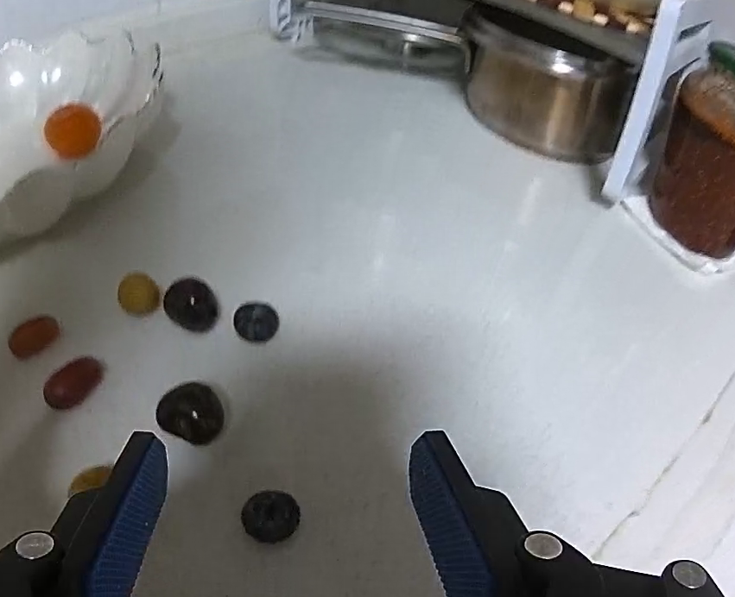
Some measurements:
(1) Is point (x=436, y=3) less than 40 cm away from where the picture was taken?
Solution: nope
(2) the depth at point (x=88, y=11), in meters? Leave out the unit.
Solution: 0.432
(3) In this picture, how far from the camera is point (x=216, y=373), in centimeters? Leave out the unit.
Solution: 24.4
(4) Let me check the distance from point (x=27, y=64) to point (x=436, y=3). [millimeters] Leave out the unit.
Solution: 444
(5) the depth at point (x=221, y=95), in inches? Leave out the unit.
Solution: 17.5
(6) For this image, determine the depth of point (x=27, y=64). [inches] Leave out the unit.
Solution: 14.9
